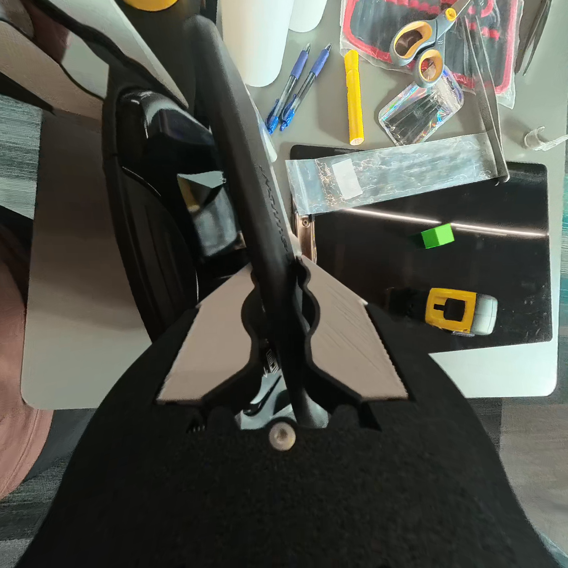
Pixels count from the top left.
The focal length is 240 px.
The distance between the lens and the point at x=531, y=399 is 54.5 inches.
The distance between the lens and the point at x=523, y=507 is 53.9 inches.
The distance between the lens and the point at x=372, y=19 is 13.1 inches.
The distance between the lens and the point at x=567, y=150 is 56.1 inches.
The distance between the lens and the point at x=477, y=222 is 14.6 inches.
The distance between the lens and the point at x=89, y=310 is 10.8 inches.
